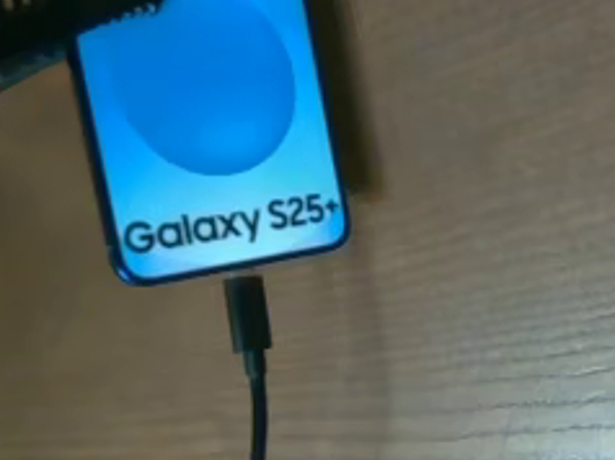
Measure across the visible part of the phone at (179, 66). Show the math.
Real span: about 6.9 cm
Edge pixels: (75, 83), (314, 44)
Apparent span = sqrt((314 - 75)^2 + (83 - 44)^2) = 242 px
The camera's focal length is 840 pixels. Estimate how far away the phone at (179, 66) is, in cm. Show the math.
Distance = focal length * real span / apparent span = 840 * 6.9 / 242 = 24.0 cm
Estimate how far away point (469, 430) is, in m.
0.275
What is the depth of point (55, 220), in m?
0.358
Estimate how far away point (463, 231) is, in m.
0.264
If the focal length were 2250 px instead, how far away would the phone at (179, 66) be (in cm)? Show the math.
Distance = focal length * real span / apparent span = 2250 * 6.9 / 242 = 64.2 cm
